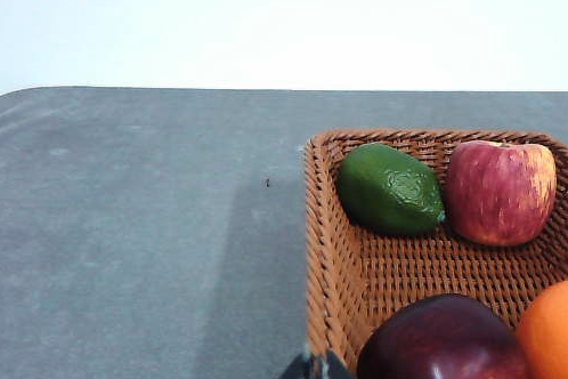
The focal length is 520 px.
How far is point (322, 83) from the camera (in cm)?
69.5
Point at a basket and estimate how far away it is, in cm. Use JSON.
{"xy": [365, 273], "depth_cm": 33.4}
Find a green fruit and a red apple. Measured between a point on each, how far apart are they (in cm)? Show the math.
Green fruit: at (388, 192), depth ≈ 34.5 cm
Red apple: at (500, 192), depth ≈ 32.4 cm
Gap in the image plane ≈ 6.7 cm
Depth gap = 34.5 - 32.4 = 2.1 cm
Straight-line distance = sqrt(gap in the image plane^2 + depth gap^2) = sqrt(6.7^2 + 2.1^2) = 7.0 cm
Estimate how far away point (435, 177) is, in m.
0.356
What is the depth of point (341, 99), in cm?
67.7
